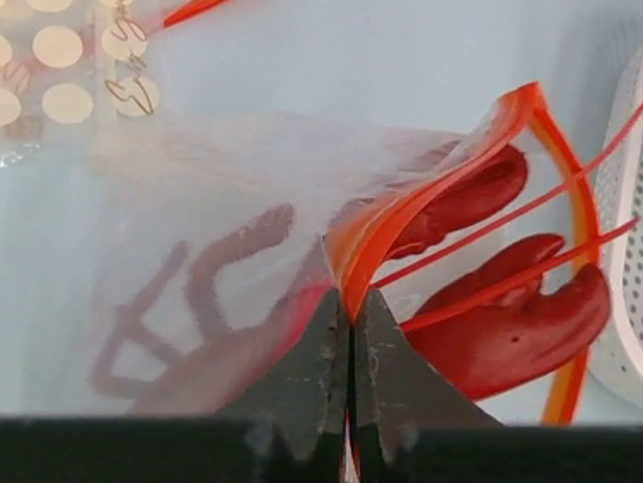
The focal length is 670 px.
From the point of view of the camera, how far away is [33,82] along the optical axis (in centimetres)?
43.3

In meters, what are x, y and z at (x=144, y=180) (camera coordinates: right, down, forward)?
(-0.114, -0.040, 0.436)

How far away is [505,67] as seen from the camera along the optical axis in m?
0.533

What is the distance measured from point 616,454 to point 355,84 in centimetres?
48.0

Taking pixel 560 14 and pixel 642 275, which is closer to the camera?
pixel 642 275

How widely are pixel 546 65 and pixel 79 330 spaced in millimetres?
411

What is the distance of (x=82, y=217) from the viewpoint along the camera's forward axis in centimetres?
42.0

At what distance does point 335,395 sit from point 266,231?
13.80 inches

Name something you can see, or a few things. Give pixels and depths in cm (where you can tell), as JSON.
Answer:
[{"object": "gaping zipper", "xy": [555, 137]}, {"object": "bag", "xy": [202, 180], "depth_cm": 44.4}, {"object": "lobster", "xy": [517, 325], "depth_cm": 17.8}]

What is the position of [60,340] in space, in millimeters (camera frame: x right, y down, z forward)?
(-150, 57, 395)

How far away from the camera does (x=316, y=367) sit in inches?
3.89

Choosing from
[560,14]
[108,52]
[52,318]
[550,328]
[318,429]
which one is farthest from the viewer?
[560,14]

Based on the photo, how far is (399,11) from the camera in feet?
1.733

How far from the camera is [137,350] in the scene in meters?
0.401

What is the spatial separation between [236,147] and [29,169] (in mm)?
129

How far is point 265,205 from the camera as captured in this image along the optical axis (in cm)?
44.4

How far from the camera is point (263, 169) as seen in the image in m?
0.454

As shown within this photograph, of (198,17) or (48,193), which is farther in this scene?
(198,17)
